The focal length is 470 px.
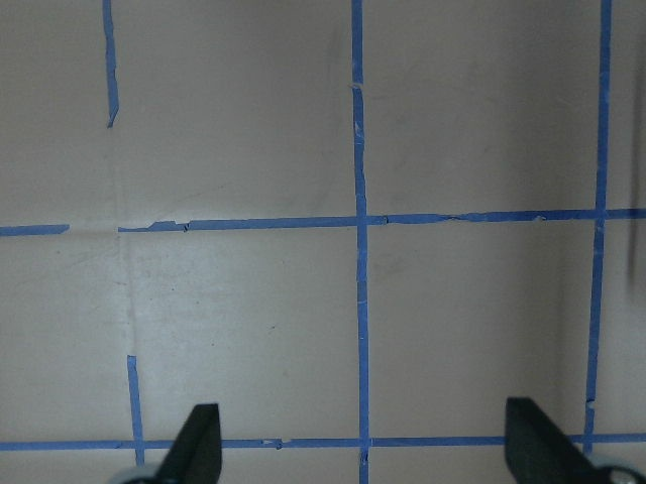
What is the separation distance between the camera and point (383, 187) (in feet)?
1.552

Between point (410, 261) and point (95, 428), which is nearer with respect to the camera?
point (410, 261)

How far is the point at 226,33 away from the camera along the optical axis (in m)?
0.460

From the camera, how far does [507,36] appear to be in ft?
1.484

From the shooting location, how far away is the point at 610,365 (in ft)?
1.599

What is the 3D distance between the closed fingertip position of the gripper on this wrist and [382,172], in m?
0.339

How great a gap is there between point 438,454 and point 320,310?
0.665 feet

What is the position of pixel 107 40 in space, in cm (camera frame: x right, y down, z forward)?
(-21.6, -20.0, 46.4)

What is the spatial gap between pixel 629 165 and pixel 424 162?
0.664 feet

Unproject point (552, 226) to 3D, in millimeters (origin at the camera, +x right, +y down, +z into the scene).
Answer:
(229, -16, 472)

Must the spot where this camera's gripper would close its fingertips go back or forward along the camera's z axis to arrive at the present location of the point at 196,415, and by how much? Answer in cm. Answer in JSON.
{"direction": "back", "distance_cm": 2.4}

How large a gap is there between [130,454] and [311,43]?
476 millimetres

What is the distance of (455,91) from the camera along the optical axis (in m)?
0.460

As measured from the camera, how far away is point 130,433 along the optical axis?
51.3 cm

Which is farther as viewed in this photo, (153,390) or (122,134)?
(153,390)

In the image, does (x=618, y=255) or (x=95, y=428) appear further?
(x=95, y=428)

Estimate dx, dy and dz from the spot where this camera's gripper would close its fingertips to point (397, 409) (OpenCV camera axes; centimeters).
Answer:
(6.5, 12.1, 34.0)

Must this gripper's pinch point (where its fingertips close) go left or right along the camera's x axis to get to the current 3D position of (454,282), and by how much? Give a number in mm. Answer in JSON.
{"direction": "right", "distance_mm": 121}

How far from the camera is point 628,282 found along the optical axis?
1.564 ft

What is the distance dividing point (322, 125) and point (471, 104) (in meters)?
0.148

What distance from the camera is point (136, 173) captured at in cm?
47.9

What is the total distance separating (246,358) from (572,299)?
34.4 centimetres

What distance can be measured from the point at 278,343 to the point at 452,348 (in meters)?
0.183

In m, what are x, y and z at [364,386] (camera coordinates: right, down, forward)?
(0.042, 0.154, 0.498)

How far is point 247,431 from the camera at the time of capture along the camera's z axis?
50.8 cm
